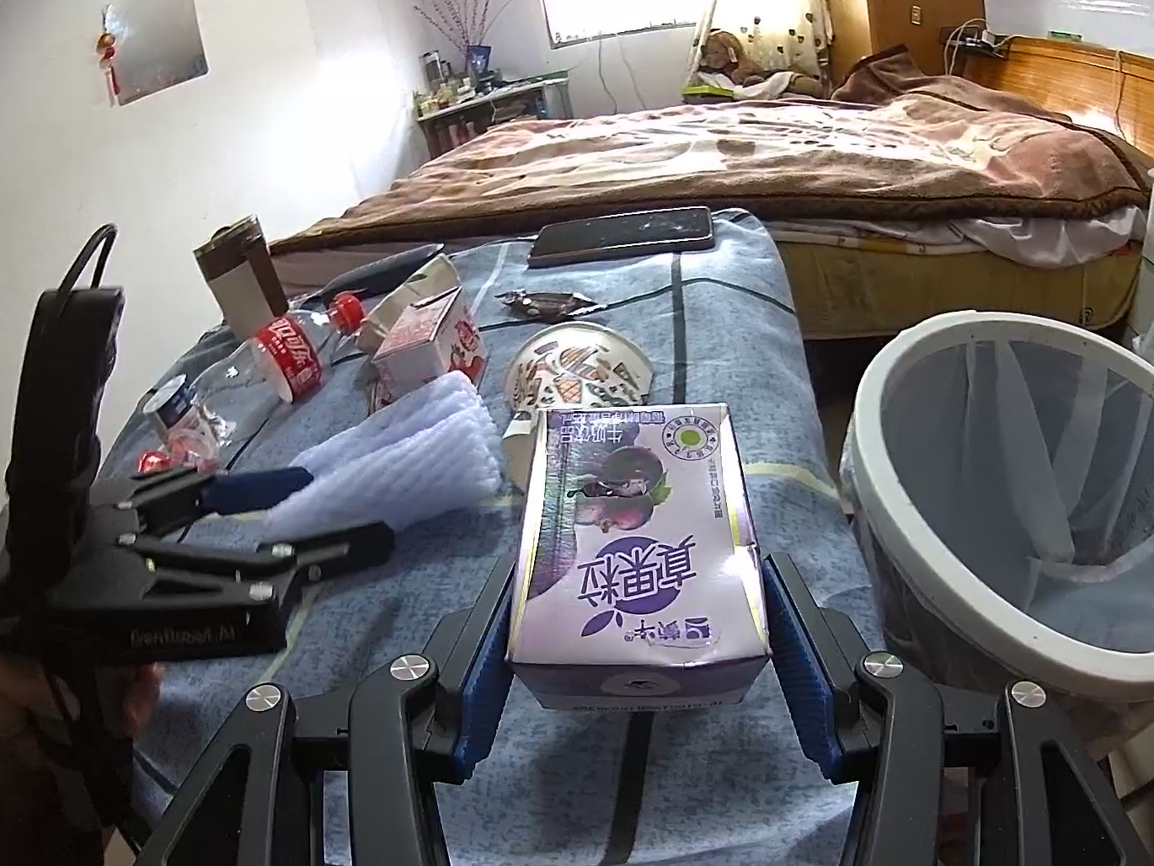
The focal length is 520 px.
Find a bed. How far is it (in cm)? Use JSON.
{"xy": [778, 150], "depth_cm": 89.9}
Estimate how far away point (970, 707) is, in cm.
6.6
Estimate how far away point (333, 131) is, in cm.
157.6
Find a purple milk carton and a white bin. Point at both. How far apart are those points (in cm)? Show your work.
Purple milk carton: at (639, 537), depth ≈ 10.8 cm
White bin: at (1048, 487), depth ≈ 28.3 cm
Gap in the image plane ≈ 29.1 cm
Depth gap = 28.3 − 10.8 = 17.5 cm
Distance = √(gap in the image plane² + depth gap²) = √(29.1² + 17.5²) = 34.0 cm
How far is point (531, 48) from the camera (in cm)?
220.7
